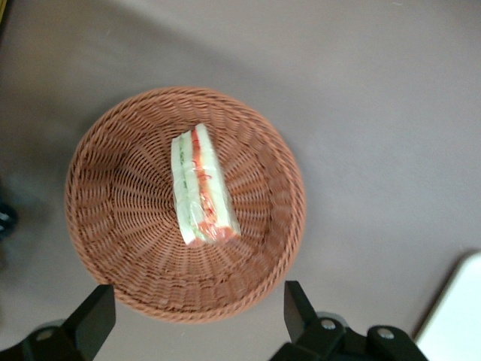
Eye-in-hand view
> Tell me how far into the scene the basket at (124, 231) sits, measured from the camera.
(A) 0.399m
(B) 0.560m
(A)
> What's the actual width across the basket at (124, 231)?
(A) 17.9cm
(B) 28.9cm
(B)
